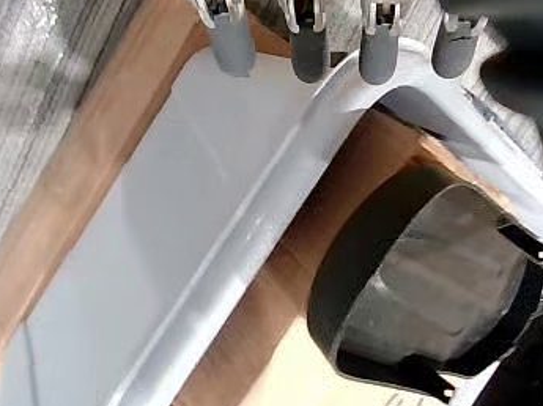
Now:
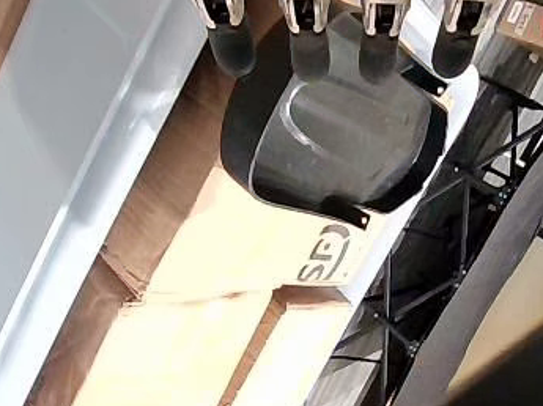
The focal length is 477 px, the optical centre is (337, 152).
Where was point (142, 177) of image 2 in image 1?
[223, 319]
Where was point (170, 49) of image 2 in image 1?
[269, 202]
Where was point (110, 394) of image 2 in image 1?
out of view
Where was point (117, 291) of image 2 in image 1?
out of view
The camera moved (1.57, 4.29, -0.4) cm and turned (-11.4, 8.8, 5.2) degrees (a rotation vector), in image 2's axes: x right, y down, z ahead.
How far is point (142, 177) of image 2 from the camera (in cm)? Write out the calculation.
Match in image 1: (223, 319)
Lens distortion: small
Without the rotation = (223, 319) rotated by (11.4, -8.8, -5.2) degrees = (162, 236)
Disparity in y = 236 - 177 = 59 px
Pixels from centre = 236 - 152 = 84 px
Depth = (focal length * move down - pixels from centre * move ahead) / disparity = (477 * 4.29 - 84 * (-0.4)) / 59 = (2046.33 - (-33.6)) / 59 = 2079.93 / 59 = 35.3 cm
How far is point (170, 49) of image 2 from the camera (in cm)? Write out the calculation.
Match in image 1: (269, 202)
Lens distortion: small
Without the rotation = (269, 202) rotated by (11.4, -8.8, -5.2) degrees = (193, 116)
Disparity in y = 116 - 49 = 67 px
Pixels from centre = 116 - 152 = -36 px
Depth = (focal length * move down - pixels from centre * move ahead) / disparity = (477 * 4.29 - (-36) * (-0.4)) / 67 = (2046.33 - 14.4) / 67 = 2031.93 / 67 = 30.3 cm
